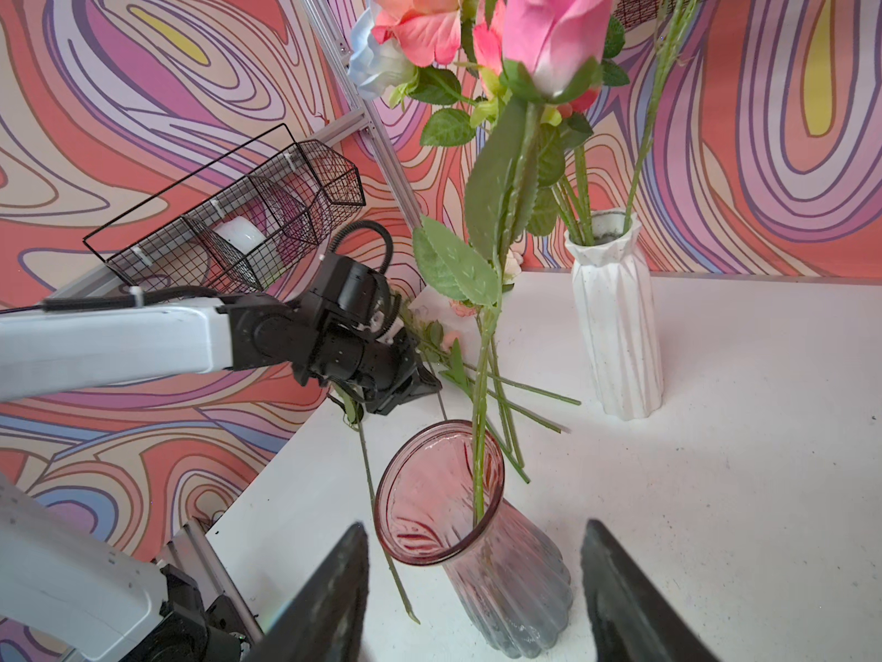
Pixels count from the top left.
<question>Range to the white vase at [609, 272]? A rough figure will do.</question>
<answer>35cm.</answer>
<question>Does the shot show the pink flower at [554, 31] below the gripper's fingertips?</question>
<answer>No.</answer>
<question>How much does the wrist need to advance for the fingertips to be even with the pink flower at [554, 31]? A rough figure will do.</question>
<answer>10cm.</answer>
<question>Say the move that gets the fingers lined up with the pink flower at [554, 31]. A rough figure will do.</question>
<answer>3cm to the right, then 12cm up.</answer>
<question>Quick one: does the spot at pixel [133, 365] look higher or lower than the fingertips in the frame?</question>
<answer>Higher.</answer>
